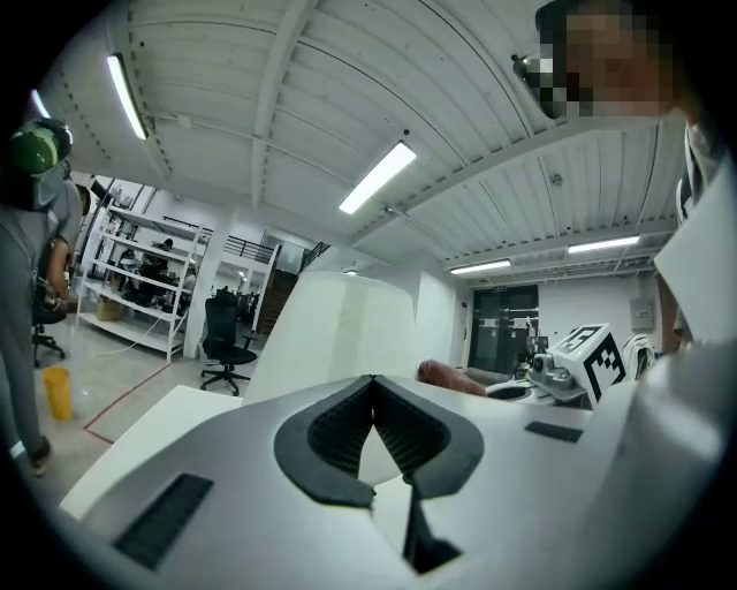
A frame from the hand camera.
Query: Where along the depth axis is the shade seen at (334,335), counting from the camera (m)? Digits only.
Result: 0.14
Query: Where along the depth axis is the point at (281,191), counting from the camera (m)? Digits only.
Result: 2.44
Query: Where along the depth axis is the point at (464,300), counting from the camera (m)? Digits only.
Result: 4.35
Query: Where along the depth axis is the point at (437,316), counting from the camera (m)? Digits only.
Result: 3.67
